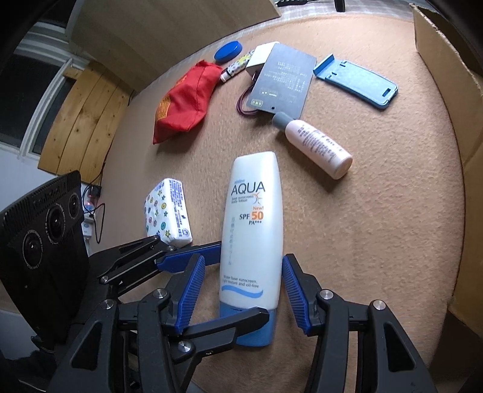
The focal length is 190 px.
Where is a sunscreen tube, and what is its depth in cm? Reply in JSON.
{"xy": [252, 239], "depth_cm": 11.7}
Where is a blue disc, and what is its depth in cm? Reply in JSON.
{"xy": [232, 49], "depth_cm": 20.8}
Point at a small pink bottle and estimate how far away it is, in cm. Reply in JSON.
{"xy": [309, 139], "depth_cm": 11.4}
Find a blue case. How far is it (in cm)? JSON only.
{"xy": [368, 85], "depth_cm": 10.4}
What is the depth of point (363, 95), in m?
0.106
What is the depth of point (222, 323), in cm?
7.9
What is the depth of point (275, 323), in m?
0.113
